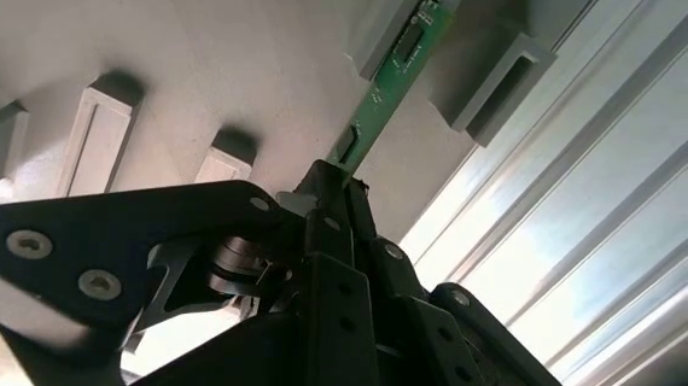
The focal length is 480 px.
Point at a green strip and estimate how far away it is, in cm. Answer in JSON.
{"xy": [410, 53], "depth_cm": 14.9}
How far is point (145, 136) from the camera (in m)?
0.186
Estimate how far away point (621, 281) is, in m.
0.225
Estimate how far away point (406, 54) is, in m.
0.149
